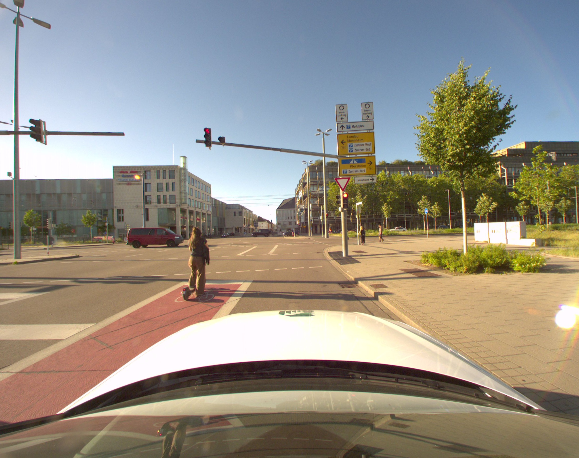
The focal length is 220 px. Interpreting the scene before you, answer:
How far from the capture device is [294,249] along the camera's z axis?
50.6ft

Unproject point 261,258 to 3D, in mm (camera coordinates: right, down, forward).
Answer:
(-1654, 1580, 11216)

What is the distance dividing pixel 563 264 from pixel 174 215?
74.1 metres

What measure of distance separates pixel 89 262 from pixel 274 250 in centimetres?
995

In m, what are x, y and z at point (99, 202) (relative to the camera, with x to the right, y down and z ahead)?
(-53.60, -6.74, 59.94)

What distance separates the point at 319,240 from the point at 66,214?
73.9m

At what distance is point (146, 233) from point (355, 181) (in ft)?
71.8

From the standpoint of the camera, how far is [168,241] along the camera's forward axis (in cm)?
2147

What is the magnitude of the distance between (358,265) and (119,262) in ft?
37.5

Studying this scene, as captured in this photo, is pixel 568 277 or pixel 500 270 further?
pixel 500 270

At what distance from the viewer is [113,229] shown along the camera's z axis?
5757 centimetres

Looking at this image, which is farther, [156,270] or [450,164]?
[156,270]

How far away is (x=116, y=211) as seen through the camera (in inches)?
2372

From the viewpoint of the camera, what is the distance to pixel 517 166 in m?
70.2

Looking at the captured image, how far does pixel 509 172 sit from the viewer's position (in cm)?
6999

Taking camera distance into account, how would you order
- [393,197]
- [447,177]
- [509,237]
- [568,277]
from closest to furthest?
[568,277]
[447,177]
[509,237]
[393,197]

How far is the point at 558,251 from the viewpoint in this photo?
813cm

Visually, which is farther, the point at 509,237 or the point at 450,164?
the point at 509,237

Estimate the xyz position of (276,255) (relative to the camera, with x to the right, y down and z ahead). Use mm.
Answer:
(-946, 1559, 12306)

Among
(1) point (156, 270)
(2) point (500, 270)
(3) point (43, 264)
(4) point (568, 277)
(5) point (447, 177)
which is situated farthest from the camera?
(3) point (43, 264)

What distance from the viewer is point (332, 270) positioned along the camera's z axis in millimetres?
7778

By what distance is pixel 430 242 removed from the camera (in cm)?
1716

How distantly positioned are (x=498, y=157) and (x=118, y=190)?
254ft
